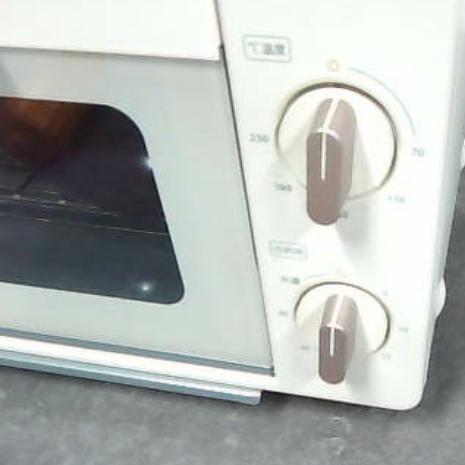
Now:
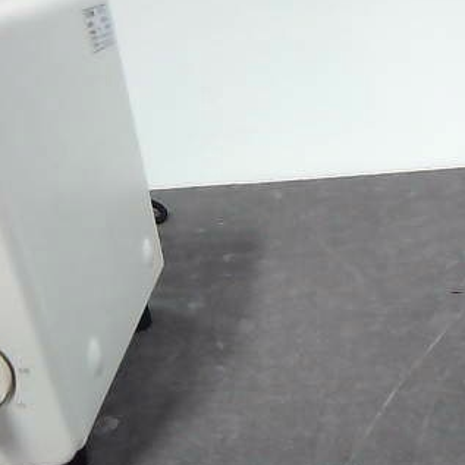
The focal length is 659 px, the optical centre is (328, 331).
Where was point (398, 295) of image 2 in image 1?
out of view
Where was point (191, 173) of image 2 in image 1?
hidden
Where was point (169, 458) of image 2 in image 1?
out of view
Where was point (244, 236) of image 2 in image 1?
out of view
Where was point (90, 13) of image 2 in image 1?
out of view
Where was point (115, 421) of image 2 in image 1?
hidden
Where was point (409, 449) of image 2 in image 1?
out of view
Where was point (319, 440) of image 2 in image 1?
out of view
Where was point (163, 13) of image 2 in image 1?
out of view
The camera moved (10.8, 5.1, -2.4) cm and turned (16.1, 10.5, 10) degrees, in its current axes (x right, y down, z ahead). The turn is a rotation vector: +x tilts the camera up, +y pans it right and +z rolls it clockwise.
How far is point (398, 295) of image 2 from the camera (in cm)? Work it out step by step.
Match in image 1: out of view, so can't triangulate
Estimated depth ≈ 46.1 cm
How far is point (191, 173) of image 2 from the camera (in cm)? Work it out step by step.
Match in image 1: hidden, so can't triangulate
Estimated depth ≈ 69.0 cm
